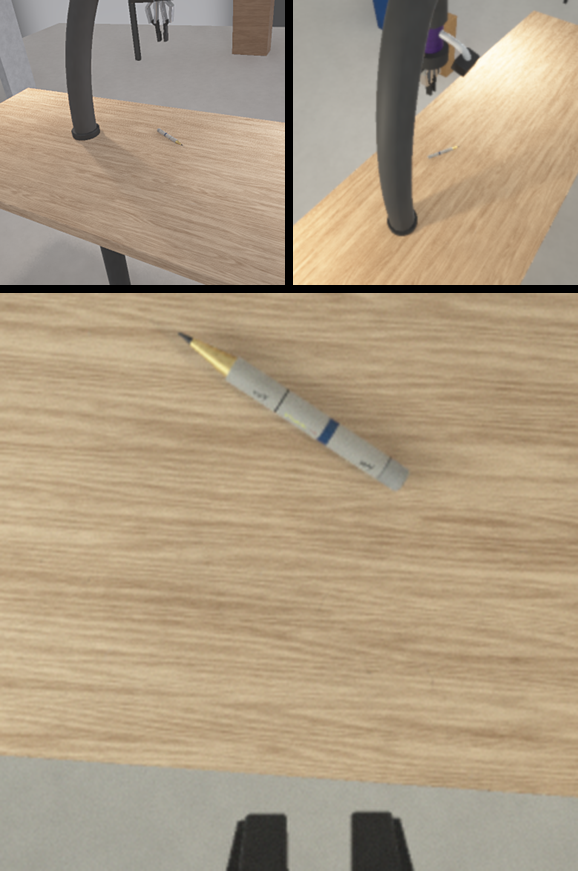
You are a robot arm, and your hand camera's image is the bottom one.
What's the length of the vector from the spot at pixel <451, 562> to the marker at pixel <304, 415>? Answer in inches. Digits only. 4.0
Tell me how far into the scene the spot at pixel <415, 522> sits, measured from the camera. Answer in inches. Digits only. 16.0
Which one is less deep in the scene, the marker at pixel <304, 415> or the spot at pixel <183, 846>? marker at pixel <304, 415>
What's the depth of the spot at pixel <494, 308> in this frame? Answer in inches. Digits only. 14.8
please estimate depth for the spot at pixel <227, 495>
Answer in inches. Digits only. 16.0
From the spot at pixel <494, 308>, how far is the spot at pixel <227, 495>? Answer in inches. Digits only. 5.8
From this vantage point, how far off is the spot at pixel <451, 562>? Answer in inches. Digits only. 16.3
